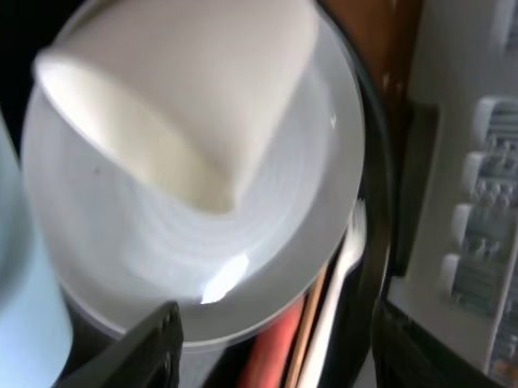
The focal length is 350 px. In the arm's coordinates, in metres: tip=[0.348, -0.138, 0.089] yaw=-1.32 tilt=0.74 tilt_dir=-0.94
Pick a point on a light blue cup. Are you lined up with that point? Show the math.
Light blue cup: at (1, 321)
Where the gripper would land if lowered straight down: (146, 232)
Offset right in the image ~ -0.058 m
Offset up in the image ~ 0.000 m
Image right, in the arm's axes = (cos(yaw), sin(yaw)) = (cos(-1.32), sin(-1.32)) = (0.248, -0.969)
Image up, in the arm's axes = (-sin(yaw), cos(yaw)) = (0.969, 0.248)
Move = offset right * image right + offset up * image up = -0.058 * (0.248, -0.969) + 0.000 * (0.969, 0.248) = (-0.014, 0.056) m
New position = tip + move = (0.348, -0.138) + (-0.014, 0.056) = (0.334, -0.082) m
Length of the move = sqrt((-0.014)**2 + 0.056**2) = 0.058 m
Lined up (within 0.02 m)? 0.058 >= 0.02, so no
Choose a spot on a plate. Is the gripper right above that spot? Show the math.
Plate: at (109, 221)
Where the gripper would land if lowered straight down: (146, 232)
Offset right in the image ~ -0.016 m
Offset up in the image ~ 0.008 m
Image right, in the arm's axes = (cos(yaw), sin(yaw)) = (cos(-1.32), sin(-1.32)) = (0.248, -0.969)
Image up, in the arm's axes = (-sin(yaw), cos(yaw)) = (0.969, 0.248)
Move = offset right * image right + offset up * image up = -0.016 * (0.248, -0.969) + 0.008 * (0.969, 0.248) = (0.004, 0.017) m
New position = tip + move = (0.348, -0.138) + (0.004, 0.017) = (0.352, -0.121) m
Length of the move = sqrt(0.004**2 + 0.017**2) = 0.017 m
Lined up (within 0.02 m)? 0.017 < 0.02, so yes
